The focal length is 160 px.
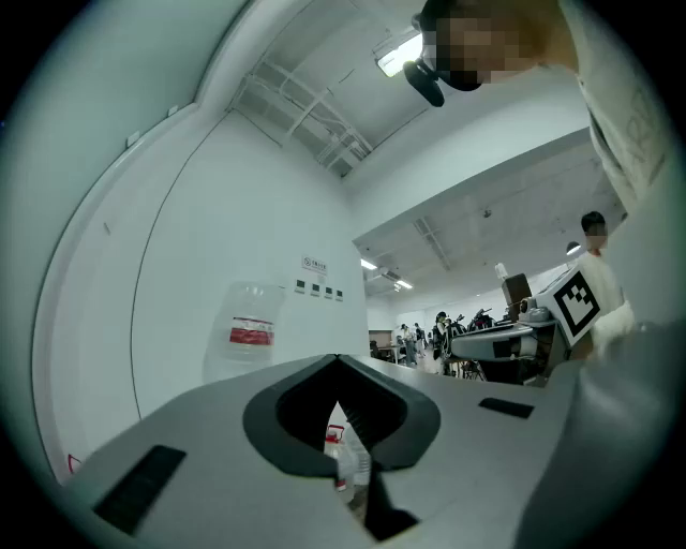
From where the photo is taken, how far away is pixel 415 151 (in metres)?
1.528

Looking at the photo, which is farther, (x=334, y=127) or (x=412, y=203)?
(x=334, y=127)

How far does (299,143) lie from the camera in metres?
1.794

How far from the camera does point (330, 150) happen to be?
1.899 metres

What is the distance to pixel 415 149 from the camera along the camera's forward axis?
153.2cm

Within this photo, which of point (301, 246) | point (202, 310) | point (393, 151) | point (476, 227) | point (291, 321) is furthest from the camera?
point (476, 227)

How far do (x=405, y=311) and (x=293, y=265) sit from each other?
591.2 cm

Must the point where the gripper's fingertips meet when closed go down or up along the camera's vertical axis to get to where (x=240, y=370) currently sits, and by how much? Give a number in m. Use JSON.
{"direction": "down", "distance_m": 0.322}

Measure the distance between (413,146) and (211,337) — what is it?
2.515 m

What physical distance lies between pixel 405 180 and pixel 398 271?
409.9 centimetres

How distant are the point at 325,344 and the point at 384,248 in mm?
3584

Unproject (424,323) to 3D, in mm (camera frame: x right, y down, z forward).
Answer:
(3167, 1900, 5603)

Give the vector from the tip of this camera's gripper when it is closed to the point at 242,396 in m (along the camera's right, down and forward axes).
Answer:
(-0.047, -0.004, -0.061)

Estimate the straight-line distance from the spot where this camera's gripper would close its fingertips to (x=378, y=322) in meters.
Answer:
5.955

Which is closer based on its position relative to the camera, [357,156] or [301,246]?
[301,246]

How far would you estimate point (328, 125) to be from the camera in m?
1.627

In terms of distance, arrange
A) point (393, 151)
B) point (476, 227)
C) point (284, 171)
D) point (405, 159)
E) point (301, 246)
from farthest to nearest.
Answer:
point (476, 227), point (393, 151), point (405, 159), point (284, 171), point (301, 246)

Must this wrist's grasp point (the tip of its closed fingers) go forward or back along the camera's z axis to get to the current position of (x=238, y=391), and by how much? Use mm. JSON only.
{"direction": "back", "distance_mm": 59}

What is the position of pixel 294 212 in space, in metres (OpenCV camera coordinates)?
(-0.416, -0.534, 1.344)

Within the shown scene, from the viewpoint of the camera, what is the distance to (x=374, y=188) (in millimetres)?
1895

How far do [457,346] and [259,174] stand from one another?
1.605 m

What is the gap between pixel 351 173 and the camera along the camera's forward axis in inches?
89.46

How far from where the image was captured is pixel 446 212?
307.3 cm

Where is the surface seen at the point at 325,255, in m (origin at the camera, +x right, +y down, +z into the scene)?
(-0.149, -0.163, 1.475)

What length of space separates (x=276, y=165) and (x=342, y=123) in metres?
1.018

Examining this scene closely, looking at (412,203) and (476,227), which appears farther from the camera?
(476,227)

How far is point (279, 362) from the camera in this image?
85.0 cm
